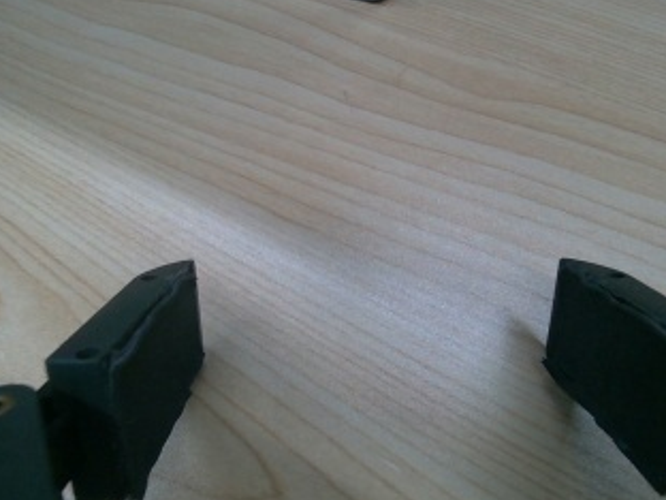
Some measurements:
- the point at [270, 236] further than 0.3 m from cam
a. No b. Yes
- a. No
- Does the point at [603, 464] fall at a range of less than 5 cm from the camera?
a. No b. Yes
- a. No
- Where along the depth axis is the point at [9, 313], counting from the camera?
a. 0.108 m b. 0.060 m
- a. 0.108 m
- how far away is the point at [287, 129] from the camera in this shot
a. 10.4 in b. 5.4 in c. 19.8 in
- b. 5.4 in
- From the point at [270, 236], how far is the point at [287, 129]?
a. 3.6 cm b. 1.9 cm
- a. 3.6 cm
